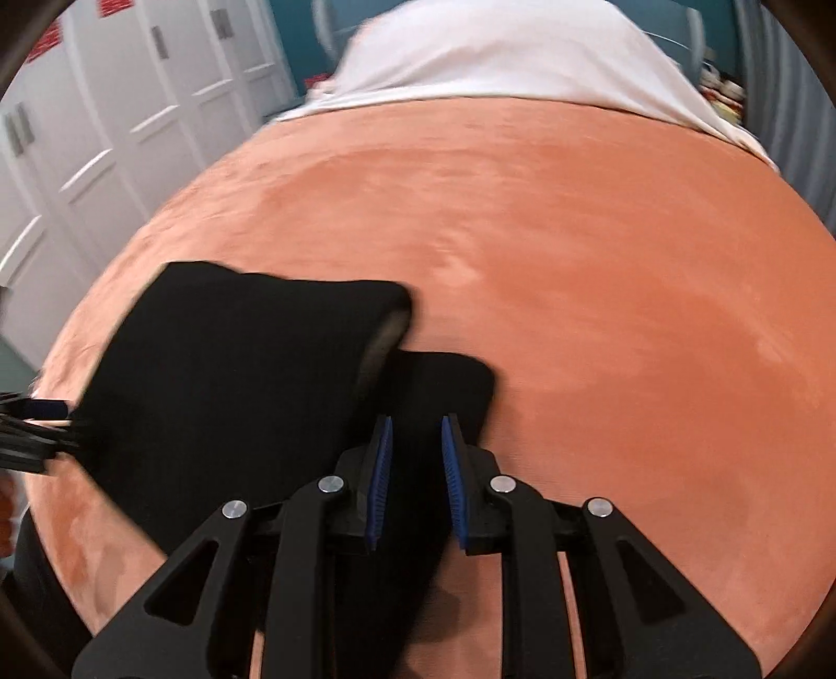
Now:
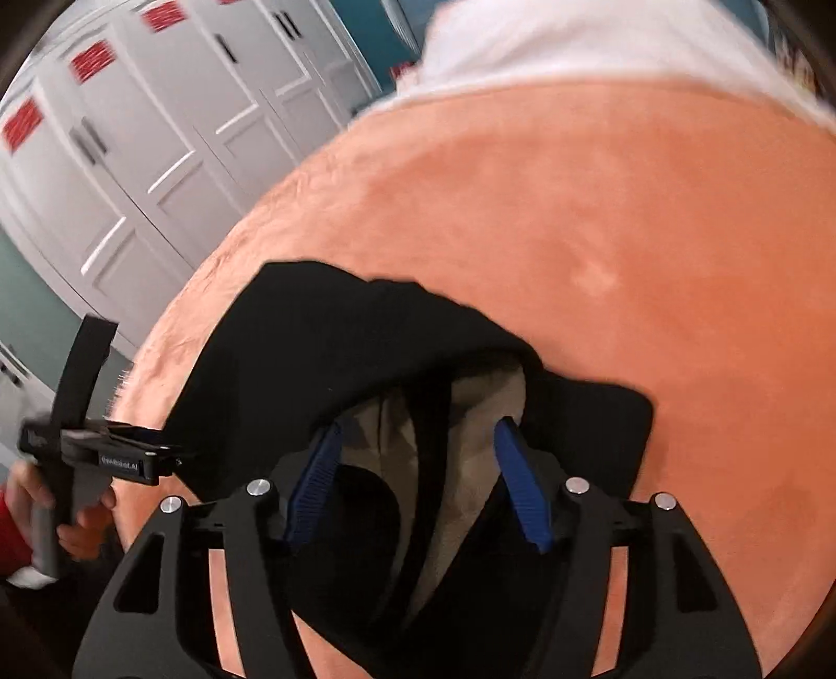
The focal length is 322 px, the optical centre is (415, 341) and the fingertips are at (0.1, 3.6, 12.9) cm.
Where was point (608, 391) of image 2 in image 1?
[448, 360]
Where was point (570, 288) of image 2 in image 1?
[432, 285]
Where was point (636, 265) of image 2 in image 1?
[499, 263]
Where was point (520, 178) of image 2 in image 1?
[403, 187]
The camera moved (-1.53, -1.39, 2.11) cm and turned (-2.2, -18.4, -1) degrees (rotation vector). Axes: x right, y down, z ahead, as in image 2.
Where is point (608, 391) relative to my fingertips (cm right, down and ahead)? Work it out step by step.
In image 1: (448, 360)
Lens distortion: too large to triangulate
Depth: about 12.6 cm
Right of the camera: about 8.8 cm
Down from the camera: about 2.3 cm
From the fingertips = (right, down, depth) - fingertips = (8.8, 2.3, 12.6) - (0.1, 3.6, 12.9) = (8.7, -1.3, -0.3) cm
Between the fingers? no
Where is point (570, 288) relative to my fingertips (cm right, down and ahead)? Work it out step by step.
In image 1: (432, 285)
Lens distortion: too large to triangulate
Depth: about 18.2 cm
Right of the camera: about 9.7 cm
Down from the camera: about -3.4 cm
From the fingertips = (right, down, depth) - fingertips = (9.7, -3.4, 18.2) - (0.1, 3.6, 12.9) = (9.6, -7.0, 5.3) cm
Between the fingers? no
